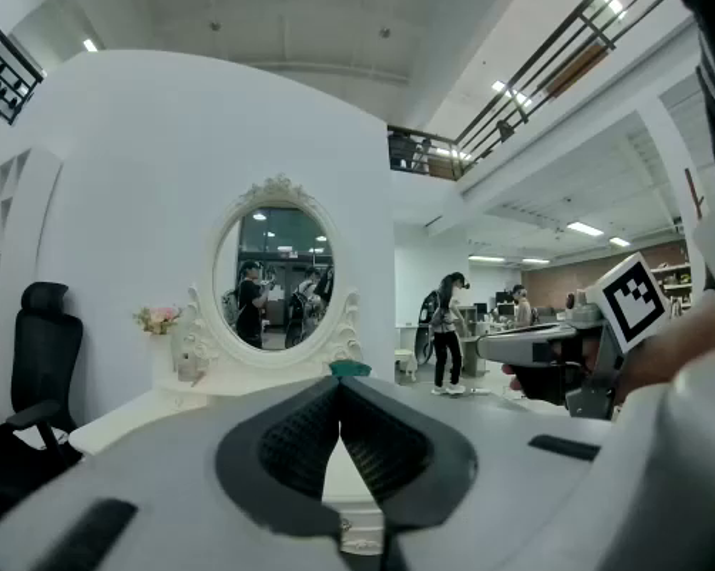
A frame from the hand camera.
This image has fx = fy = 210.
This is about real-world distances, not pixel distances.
| the point at (173, 188) / the point at (158, 291) distance | 41.4 centimeters |
| sensor-to-point at (496, 171) distance | 237.4 centimeters |
| the point at (173, 188) z distance from camera | 63.4 centimeters |
| the point at (158, 291) depth | 60.6 centimeters |
| the point at (315, 174) depth value | 80.1 centimeters |
| the point at (161, 313) range from camera | 55.0 centimeters |
